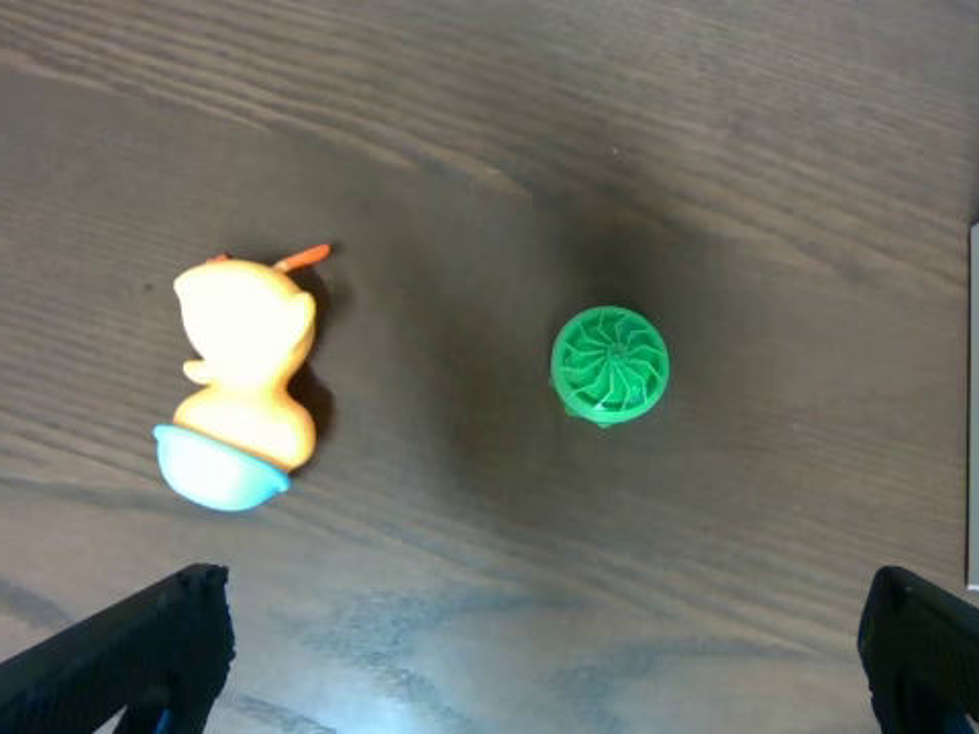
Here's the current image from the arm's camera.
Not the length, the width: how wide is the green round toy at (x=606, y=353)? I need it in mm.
51 millimeters
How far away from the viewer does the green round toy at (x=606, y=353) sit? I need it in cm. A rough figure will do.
29 centimeters
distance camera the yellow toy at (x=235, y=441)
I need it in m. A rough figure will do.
0.25 meters
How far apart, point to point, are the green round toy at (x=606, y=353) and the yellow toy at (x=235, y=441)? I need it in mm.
153 millimeters
